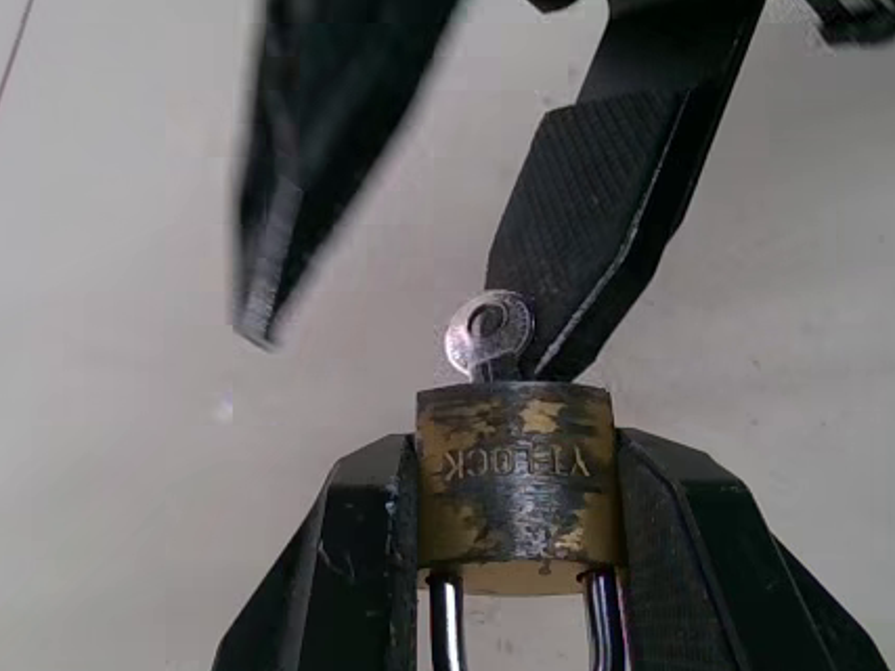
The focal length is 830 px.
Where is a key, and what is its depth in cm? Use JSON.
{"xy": [487, 338], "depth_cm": 10.8}
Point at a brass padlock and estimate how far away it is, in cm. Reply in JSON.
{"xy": [518, 474], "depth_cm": 9.2}
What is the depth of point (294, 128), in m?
0.078
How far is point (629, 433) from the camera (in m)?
0.097
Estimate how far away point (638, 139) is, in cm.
10.8
